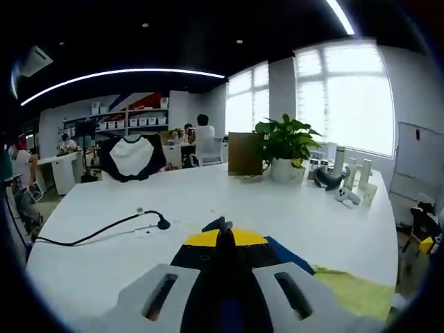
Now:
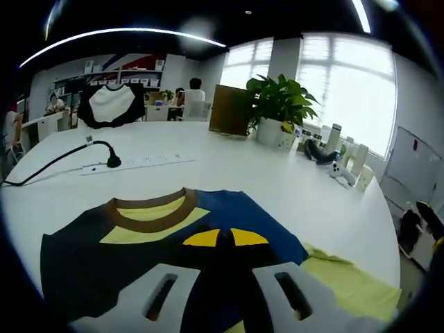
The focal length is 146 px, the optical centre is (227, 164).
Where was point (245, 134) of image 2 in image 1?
[260, 173]
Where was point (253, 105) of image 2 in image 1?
[264, 147]
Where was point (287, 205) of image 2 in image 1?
[300, 238]
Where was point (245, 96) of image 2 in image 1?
[256, 141]
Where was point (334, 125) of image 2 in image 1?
[338, 148]
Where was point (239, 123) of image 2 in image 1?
[254, 164]
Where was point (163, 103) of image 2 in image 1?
[175, 141]
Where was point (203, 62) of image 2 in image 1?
[205, 95]
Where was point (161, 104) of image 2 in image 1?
[174, 143]
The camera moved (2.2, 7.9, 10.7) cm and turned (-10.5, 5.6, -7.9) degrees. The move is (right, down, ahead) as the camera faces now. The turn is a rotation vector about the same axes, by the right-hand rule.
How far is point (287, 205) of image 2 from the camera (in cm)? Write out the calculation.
Same point in image 1: (300, 238)
Lens distortion: too large to triangulate
Depth by eye: about 25.3 cm
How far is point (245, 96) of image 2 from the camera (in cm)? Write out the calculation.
Same point in image 1: (256, 141)
Lens distortion: too large to triangulate
Depth by eye: about 70.1 cm
